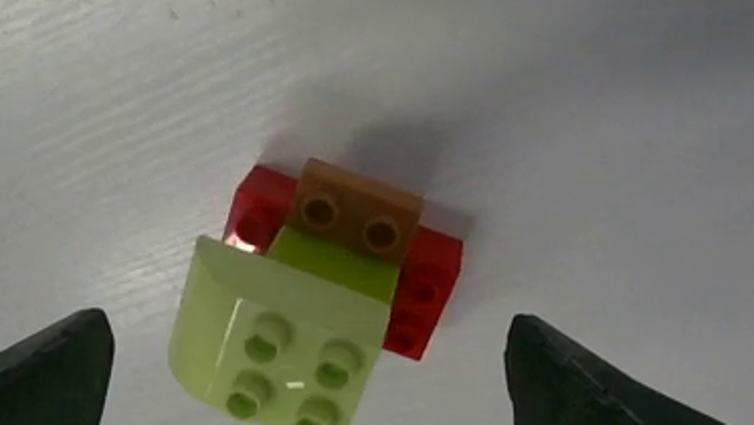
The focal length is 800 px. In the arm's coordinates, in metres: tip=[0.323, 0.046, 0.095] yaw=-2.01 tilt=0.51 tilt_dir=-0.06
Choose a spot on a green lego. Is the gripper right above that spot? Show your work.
Green lego: at (273, 343)
Going straight down, the gripper lands at: (358, 223)
Offset right in the image ≈ -0.011 m
Offset up in the image ≈ -0.014 m
Image right, in the arm's axes = (cos(yaw), sin(yaw)) = (cos(-2.01), sin(-2.01)) = (-0.425, -0.905)
Image up, in the arm's axes = (-sin(yaw), cos(yaw)) = (0.905, -0.425)
Move = offset right × image right + offset up × image up = -0.011 × (-0.425, -0.905) + (-0.014) × (0.905, -0.425) = (-0.008, 0.016) m
Goal = tip + move = (0.323, 0.046) + (-0.008, 0.016) = (0.315, 0.062) m
Length of the move = √((-0.008)² + 0.016²) = 0.018 m
Lined up (within 0.02 m)? 0.018 < 0.02, so yes
